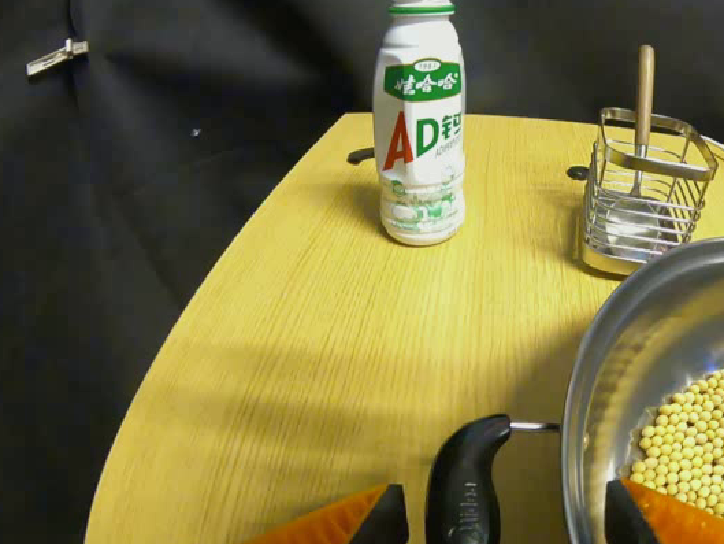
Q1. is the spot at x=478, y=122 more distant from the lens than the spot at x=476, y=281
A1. yes

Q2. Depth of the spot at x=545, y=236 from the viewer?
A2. 312 millimeters

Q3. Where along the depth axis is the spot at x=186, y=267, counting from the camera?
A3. 763 millimeters

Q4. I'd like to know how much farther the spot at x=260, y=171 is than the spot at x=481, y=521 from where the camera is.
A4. 580 millimeters

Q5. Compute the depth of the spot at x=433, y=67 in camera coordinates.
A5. 235 millimeters

